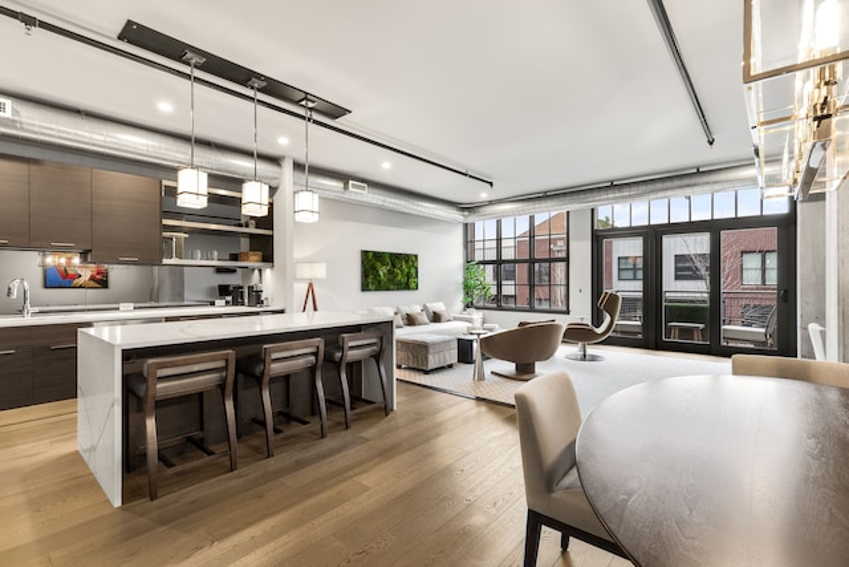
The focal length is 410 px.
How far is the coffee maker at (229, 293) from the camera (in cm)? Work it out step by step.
Edges: (218, 294), (244, 294)
Physical span ≈ 35.4 cm
Span in pixels = 244 − 218 = 26 px
Depth = focal length × physical span ÷ span in pixels = 410 × 35.4 ÷ 26 = 558.2 cm
